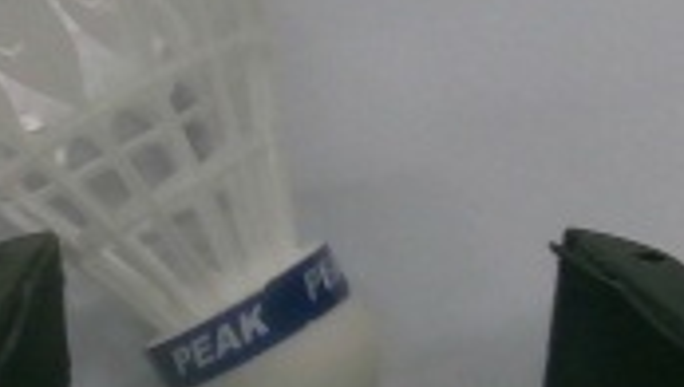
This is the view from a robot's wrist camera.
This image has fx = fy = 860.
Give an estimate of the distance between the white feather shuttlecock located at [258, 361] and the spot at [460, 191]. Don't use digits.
Six centimetres.
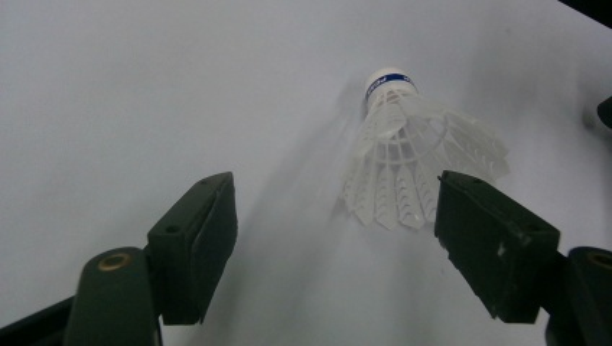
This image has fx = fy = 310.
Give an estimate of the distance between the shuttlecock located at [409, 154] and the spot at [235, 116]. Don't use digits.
Nine centimetres.
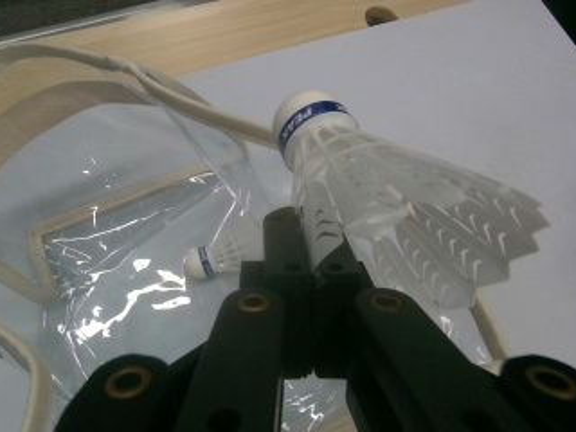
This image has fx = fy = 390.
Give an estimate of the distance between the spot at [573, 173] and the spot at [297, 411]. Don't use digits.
Forty-three centimetres.
